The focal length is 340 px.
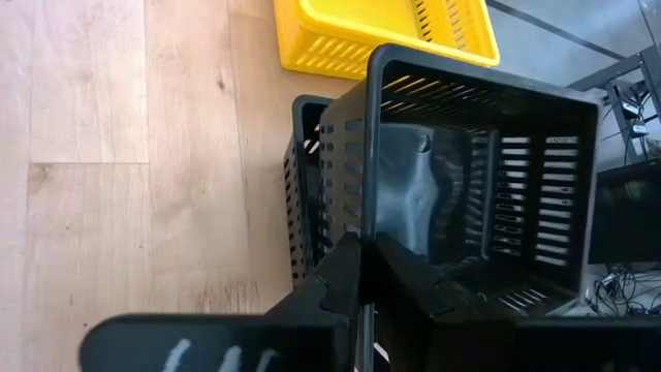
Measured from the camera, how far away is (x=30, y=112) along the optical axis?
0.15 meters

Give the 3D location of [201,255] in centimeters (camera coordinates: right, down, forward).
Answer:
(-6.6, 3.4, 16.7)

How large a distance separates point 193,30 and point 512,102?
0.580 ft

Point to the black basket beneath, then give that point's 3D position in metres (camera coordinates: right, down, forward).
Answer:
(305, 186), at (-0.013, -0.001, 0.161)

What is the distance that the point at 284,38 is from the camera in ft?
0.66

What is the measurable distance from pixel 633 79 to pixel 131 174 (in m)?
2.74

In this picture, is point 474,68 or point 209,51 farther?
point 209,51

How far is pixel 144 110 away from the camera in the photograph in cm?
17.0

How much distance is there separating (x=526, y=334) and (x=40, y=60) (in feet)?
0.69

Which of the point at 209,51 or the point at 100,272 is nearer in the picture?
the point at 100,272

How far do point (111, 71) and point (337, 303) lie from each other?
0.17 meters

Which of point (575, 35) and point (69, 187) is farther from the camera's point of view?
point (575, 35)

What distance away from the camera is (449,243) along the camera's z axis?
206 mm

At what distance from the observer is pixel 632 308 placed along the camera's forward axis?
1.94m

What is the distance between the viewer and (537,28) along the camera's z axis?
228.8 centimetres

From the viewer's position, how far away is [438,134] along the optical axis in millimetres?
187

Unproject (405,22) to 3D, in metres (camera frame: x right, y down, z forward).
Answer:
(0.062, -0.141, 0.284)

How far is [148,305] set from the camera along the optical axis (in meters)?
0.15
